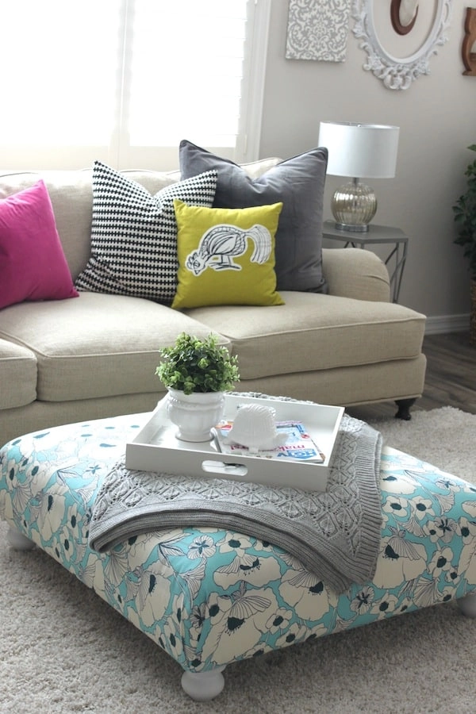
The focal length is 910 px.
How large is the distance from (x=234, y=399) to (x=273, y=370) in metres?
0.78

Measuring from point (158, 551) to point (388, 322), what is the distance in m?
1.79

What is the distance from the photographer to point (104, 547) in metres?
1.86

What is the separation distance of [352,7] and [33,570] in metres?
3.15

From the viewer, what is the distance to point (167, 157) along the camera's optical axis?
404 centimetres

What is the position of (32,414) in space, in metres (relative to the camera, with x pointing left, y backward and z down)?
(0.60, -2.68, 0.17)

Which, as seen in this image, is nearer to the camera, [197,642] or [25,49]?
[197,642]

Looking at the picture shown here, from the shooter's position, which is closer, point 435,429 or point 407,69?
point 435,429

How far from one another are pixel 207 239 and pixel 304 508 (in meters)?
1.55

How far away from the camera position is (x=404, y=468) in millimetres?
2170

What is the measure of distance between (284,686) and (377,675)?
21cm

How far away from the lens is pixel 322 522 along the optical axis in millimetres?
1870

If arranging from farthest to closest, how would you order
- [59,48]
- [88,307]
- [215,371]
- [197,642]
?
1. [59,48]
2. [88,307]
3. [215,371]
4. [197,642]

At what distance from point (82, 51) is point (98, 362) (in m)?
1.55

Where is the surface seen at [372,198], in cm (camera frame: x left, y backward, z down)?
(-62, -420, -73)

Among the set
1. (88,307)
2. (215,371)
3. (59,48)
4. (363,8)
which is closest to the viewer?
(215,371)

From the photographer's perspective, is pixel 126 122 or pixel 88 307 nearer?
pixel 88 307

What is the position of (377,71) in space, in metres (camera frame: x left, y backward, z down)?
(-0.68, -4.48, -1.40)

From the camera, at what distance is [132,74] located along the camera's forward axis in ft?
12.5

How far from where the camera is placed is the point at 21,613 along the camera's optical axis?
2045 mm

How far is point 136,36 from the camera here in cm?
376

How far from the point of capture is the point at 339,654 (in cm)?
197

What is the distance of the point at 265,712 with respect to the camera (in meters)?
1.77
